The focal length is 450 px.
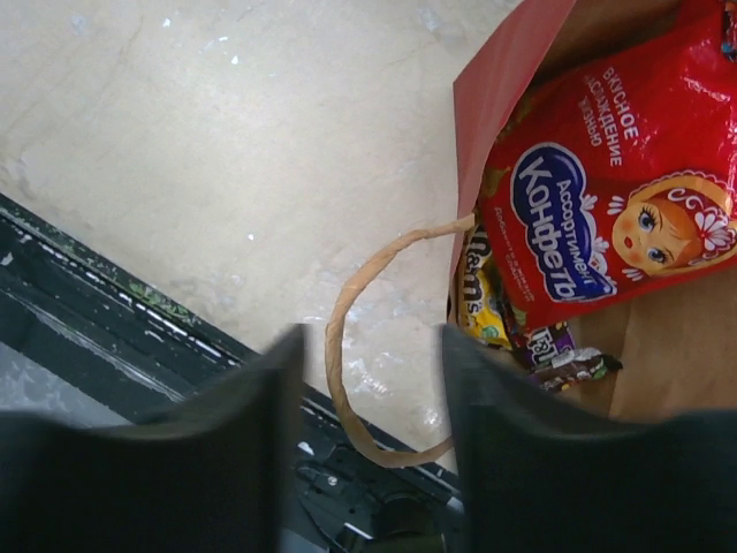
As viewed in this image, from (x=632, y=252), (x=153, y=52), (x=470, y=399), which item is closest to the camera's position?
(x=470, y=399)

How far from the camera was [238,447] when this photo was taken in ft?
0.236

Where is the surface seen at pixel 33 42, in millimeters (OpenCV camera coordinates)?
(-321, -225, 419)

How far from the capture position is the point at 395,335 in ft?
1.470

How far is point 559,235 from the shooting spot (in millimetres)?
298

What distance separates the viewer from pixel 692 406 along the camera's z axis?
281mm

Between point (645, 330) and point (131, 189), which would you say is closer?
point (645, 330)

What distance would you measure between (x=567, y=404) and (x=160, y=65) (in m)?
0.470

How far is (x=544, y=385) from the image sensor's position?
1.282 ft

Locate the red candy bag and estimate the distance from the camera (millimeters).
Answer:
(610,196), 264 millimeters

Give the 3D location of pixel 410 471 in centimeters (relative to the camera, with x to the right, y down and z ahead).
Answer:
(3.5, 19.4, 46.4)

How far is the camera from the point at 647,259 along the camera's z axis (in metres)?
0.255

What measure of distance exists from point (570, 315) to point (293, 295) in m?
0.252

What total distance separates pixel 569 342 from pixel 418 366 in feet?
0.469

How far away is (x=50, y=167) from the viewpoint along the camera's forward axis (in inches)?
17.09

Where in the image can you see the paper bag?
(498,128)

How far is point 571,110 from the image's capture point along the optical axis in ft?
0.935

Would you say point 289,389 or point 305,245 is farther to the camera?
point 305,245

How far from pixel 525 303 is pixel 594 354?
7.6 centimetres

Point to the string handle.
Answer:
(343, 302)
